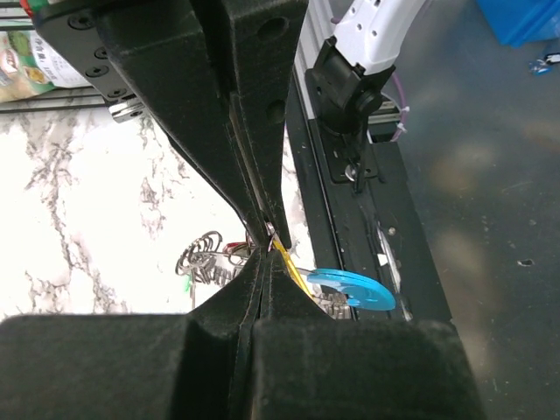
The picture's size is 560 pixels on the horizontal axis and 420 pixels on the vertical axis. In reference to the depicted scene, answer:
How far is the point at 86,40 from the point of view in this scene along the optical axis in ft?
0.27

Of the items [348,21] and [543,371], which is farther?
[543,371]

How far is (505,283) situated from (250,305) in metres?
0.50

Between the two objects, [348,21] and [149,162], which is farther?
[149,162]

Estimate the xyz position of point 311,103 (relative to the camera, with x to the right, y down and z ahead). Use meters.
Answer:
(0.045, -0.172, 0.534)

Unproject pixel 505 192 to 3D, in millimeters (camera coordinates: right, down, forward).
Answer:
(336, -33, 513)

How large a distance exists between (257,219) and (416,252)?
37.6 centimetres

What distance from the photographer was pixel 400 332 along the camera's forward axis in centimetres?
3.3

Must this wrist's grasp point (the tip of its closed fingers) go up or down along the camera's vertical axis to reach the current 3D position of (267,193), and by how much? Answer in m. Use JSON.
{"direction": "up", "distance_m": 0.027}

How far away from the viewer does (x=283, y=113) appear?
119mm

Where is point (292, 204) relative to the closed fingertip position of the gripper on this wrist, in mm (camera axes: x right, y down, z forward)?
(21, -32, 326)

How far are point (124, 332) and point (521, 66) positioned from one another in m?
0.77

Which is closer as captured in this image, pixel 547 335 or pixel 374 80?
pixel 374 80

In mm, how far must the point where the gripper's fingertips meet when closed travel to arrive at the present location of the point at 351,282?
54

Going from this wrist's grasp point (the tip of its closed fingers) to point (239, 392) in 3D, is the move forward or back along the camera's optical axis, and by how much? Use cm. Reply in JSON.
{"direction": "back", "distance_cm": 8.8}

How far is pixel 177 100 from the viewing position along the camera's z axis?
94mm

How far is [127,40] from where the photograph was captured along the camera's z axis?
0.241 feet

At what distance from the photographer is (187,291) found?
16.63 inches

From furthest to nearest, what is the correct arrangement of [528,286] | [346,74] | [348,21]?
[528,286], [346,74], [348,21]

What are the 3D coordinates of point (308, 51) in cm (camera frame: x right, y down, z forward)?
(4.3, -27.1, 56.7)

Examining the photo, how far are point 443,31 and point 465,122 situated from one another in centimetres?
19.2

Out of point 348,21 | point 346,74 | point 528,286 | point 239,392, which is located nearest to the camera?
point 239,392

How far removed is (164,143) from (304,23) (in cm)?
32.5

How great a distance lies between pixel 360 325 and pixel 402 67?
62.8 centimetres

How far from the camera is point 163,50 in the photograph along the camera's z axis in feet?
0.25

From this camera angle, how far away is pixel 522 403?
1.363ft

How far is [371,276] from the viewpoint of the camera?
453 mm
